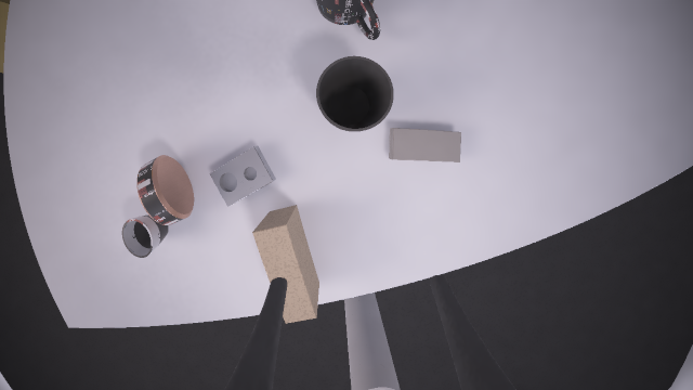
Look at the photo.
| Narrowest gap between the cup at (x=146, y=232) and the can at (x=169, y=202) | 1.0 in |
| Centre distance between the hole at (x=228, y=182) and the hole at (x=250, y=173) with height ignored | 1.3 in |
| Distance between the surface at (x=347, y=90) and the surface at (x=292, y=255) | 8.1 in |
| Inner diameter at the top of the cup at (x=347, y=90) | 2.6 in |
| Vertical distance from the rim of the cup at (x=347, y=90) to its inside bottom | 4.0 in |
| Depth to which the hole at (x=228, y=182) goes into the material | 0.4 in |
